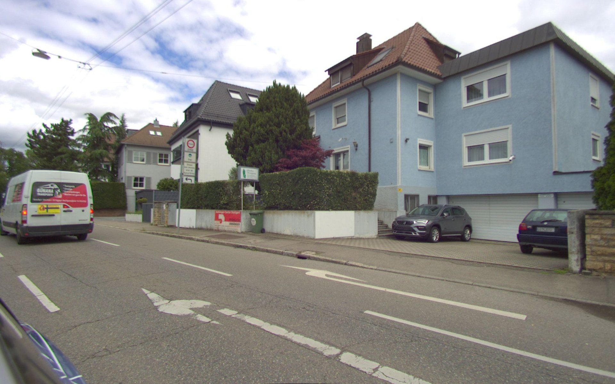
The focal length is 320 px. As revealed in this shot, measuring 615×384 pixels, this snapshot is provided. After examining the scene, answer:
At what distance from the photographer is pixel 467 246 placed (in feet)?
29.6

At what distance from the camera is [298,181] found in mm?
12461

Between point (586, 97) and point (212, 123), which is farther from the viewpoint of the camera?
point (212, 123)

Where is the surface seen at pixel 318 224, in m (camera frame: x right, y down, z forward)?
(0.60, 1.23, 11.90)

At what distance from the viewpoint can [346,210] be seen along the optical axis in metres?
12.8

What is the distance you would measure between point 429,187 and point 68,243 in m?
14.9

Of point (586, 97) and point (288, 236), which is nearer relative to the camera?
point (288, 236)

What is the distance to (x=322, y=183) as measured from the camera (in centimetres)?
1209

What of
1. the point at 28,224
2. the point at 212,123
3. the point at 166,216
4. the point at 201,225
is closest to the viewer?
the point at 28,224

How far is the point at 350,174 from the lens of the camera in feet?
42.2

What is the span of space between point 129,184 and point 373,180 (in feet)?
106

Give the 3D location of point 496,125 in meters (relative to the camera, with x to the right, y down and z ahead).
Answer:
(8.63, -2.85, 14.24)

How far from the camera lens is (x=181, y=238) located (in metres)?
11.0

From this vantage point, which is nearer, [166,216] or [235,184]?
[235,184]

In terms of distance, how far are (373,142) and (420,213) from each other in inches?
197

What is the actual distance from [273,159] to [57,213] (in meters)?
8.15

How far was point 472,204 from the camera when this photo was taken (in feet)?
50.3

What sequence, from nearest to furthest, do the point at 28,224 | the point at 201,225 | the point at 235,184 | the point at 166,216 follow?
the point at 28,224
the point at 235,184
the point at 201,225
the point at 166,216

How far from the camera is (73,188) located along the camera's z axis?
1053 cm

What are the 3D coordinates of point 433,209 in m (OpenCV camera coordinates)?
(6.04, 0.82, 14.75)

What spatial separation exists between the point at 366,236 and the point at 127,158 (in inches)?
1348

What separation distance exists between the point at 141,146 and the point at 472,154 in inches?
1381

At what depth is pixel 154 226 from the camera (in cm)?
1593
